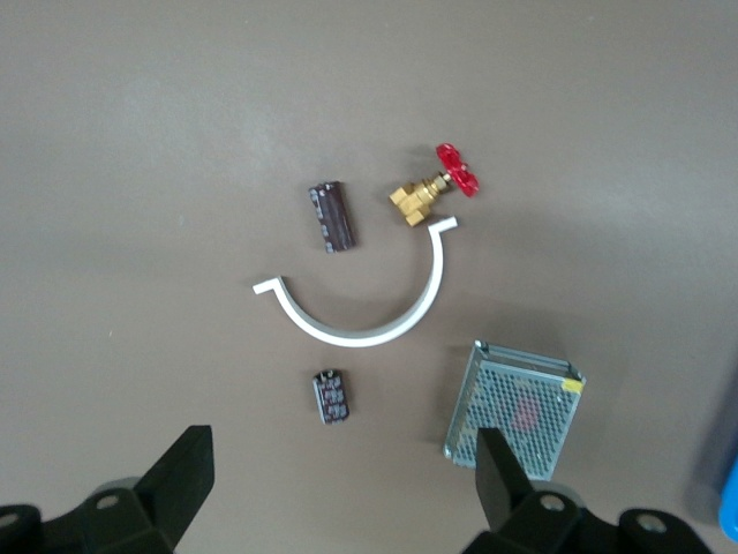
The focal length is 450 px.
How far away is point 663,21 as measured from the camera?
1.251 feet

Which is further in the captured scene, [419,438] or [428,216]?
[419,438]

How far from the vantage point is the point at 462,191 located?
0.379m

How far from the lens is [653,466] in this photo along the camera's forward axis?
0.474 metres

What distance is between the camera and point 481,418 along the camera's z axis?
0.425m

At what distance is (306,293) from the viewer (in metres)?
0.443

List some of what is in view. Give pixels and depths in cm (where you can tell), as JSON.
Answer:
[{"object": "larger capacitor", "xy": [331, 217], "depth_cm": 39.9}, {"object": "brass valve", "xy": [436, 194], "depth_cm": 39.5}, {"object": "mesh box", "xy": [513, 409]}, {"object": "small capacitor", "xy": [331, 397], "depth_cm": 44.0}]

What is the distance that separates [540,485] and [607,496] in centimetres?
45.5

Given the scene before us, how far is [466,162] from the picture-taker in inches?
16.18

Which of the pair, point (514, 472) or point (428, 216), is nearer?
point (514, 472)

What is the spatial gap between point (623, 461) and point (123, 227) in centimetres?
56.7

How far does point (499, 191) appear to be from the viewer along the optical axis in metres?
0.416

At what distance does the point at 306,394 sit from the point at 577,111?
1.235 feet

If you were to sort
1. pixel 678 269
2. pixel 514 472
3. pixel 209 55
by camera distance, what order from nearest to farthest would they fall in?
1. pixel 514 472
2. pixel 209 55
3. pixel 678 269

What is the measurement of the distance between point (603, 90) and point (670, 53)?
62mm

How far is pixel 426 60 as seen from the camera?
0.394m

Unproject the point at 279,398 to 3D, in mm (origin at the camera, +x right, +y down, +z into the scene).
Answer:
(-98, 123, 469)

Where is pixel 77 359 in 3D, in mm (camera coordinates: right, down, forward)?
(-309, 81, 465)
